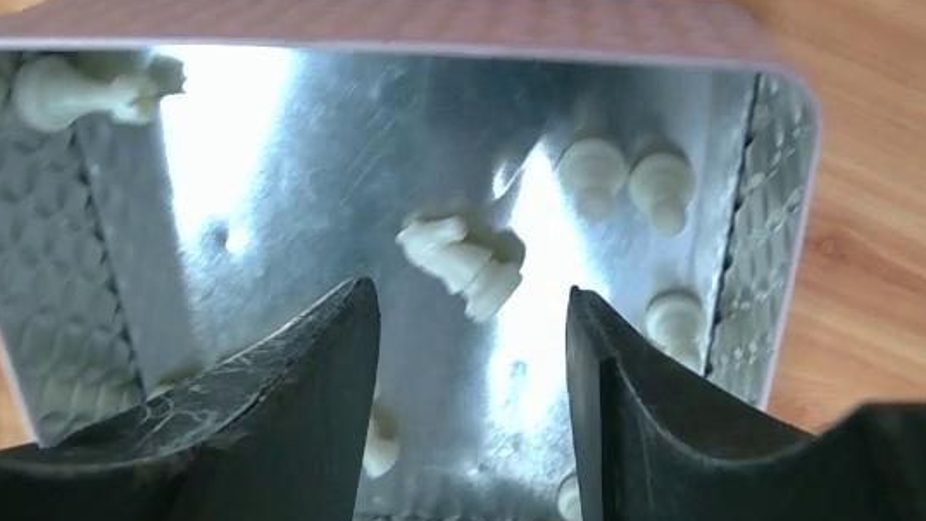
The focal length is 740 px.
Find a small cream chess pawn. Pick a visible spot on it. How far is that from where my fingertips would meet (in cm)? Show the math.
Where the fingertips would meet: at (468, 297), depth: about 14.9 cm
Small cream chess pawn: at (659, 182), depth: about 17.8 cm
Ahead = object depth - fingertip depth = 17.8 - 14.9 = 2.9 cm
Right of the fingertips: about 4.5 cm
Down from the fingertips: about -2.4 cm
Distance = sqrt(ahead^2 + right^2 + down^2) = sqrt(2.9^2 + 4.5^2 + (-2.4)^2) = 5.9 cm
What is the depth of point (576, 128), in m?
0.182
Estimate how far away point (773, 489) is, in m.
0.042
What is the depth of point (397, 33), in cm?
13.2
